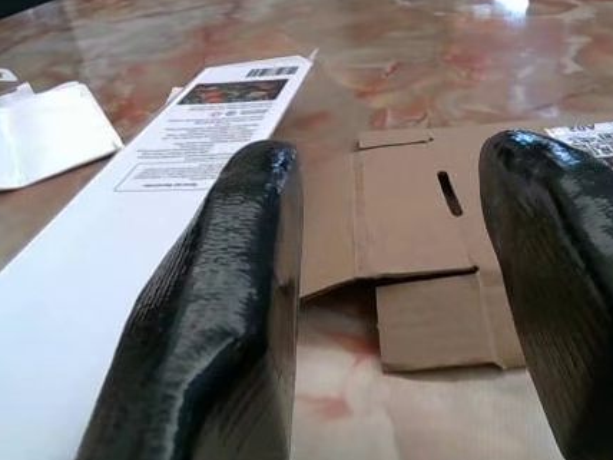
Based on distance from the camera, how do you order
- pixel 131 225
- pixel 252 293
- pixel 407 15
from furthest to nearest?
pixel 407 15 > pixel 131 225 > pixel 252 293

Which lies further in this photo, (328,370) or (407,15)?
(407,15)

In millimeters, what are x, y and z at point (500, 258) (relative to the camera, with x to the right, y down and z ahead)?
(34, 5, 100)

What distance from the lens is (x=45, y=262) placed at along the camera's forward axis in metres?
0.183

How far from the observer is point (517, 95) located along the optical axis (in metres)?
0.308

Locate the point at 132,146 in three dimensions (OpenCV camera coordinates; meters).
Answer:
(-0.073, -0.035, 0.245)

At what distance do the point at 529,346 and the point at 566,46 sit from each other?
337mm

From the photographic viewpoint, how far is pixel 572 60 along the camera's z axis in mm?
342

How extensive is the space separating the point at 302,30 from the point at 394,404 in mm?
394

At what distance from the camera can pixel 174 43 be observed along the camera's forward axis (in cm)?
50.0

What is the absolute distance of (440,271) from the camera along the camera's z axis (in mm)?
160

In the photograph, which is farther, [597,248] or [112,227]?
[112,227]

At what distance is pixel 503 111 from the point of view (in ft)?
0.962

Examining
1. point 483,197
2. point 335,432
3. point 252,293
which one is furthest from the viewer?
point 335,432

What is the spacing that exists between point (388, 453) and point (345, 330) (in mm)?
41

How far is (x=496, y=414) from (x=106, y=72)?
1.355ft

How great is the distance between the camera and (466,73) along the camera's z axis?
0.345m

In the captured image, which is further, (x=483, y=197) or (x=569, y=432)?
(x=483, y=197)

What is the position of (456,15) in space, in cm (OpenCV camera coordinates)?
(12.1, -17.4, 45.5)

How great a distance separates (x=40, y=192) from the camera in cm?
28.7

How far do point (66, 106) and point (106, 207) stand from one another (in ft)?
0.539

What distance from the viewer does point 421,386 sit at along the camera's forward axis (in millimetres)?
149

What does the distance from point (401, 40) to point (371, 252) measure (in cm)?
29.0
